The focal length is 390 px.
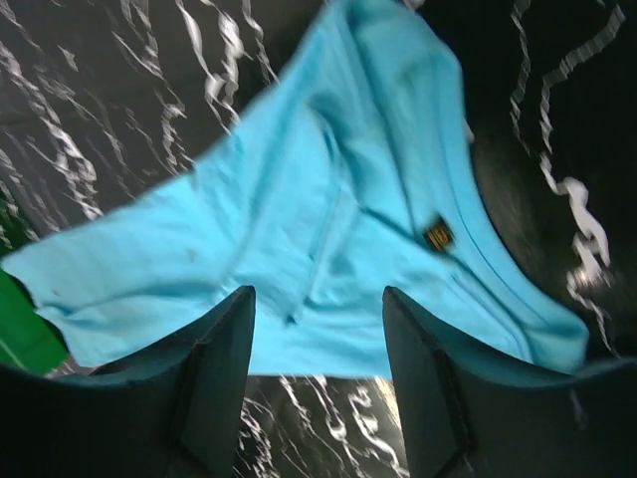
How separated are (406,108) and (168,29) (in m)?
0.160

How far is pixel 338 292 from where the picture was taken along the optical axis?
262 mm

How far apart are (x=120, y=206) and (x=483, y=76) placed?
1.055ft

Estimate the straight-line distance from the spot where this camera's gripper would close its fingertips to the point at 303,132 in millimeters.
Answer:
104

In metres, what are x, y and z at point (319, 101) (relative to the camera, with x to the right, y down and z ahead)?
(-0.001, -0.073, 0.201)

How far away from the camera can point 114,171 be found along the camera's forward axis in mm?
338

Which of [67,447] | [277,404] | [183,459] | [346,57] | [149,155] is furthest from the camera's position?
[277,404]

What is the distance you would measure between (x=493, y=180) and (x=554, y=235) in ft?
0.136

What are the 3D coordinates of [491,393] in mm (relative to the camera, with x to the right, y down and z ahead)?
(24, 21, 54)

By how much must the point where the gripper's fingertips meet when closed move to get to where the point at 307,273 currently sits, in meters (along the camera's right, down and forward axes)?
(-0.009, 0.001, 0.114)

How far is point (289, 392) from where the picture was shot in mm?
380

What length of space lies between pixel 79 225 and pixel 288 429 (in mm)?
313

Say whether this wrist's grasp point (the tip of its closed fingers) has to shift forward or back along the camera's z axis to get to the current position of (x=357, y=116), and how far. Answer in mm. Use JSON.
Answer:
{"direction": "forward", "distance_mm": 49}

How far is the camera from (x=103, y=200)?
36.9cm

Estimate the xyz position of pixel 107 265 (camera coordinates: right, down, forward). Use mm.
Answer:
(-233, 24, 420)

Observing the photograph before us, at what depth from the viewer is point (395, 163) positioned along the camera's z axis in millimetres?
207

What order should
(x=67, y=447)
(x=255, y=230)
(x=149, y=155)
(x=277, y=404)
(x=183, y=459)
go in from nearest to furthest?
(x=67, y=447)
(x=183, y=459)
(x=255, y=230)
(x=149, y=155)
(x=277, y=404)

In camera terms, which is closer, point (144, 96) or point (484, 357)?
point (484, 357)

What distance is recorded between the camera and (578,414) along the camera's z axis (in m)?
0.041

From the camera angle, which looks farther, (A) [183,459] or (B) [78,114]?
(B) [78,114]

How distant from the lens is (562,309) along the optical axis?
208 millimetres

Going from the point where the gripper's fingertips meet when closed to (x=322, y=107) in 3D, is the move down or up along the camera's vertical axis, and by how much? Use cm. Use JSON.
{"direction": "up", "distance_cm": 9.0}

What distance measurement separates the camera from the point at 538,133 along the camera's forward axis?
176 millimetres

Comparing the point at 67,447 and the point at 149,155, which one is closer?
the point at 67,447

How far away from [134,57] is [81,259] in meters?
0.276

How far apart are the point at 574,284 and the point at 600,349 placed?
0.043 meters

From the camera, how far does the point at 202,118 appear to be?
26.3 cm
